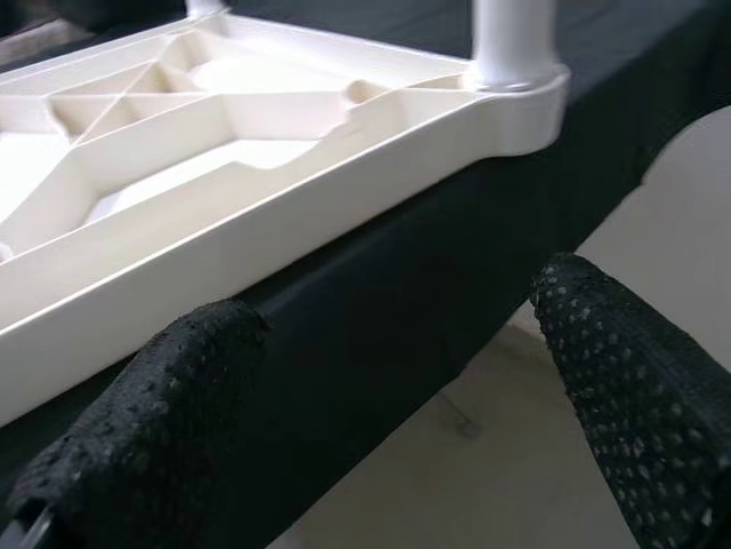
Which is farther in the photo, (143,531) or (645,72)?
(645,72)

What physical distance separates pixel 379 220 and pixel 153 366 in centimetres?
14.9

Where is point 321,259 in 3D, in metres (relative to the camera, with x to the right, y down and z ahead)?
(-0.021, -0.006, 0.193)

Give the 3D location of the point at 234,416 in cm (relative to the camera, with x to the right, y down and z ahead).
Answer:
(-2.5, 2.6, 8.5)

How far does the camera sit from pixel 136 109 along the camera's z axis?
11.63 inches

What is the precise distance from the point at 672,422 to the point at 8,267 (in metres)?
0.196

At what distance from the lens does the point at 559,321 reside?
0.295ft

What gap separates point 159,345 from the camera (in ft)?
0.242

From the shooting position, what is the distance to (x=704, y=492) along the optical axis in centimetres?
5.7

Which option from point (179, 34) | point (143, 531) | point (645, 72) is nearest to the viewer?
point (143, 531)

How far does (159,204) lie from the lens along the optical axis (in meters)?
0.186

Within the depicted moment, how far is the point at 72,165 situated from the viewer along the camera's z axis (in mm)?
238

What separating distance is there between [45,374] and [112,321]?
2.7cm

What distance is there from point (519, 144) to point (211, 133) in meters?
0.178

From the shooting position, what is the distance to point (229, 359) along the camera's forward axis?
0.083m

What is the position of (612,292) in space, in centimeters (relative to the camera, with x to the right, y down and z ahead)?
(4.3, 0.3, 8.3)

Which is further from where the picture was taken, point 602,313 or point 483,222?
point 483,222

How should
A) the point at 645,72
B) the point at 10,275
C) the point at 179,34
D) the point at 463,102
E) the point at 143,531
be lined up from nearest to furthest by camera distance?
the point at 143,531 → the point at 10,275 → the point at 463,102 → the point at 645,72 → the point at 179,34

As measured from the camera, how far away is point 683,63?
0.335m

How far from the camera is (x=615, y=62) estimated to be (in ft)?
0.958

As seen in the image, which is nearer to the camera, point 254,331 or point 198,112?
point 254,331

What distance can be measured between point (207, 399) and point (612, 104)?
300mm

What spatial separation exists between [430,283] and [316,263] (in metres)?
0.060
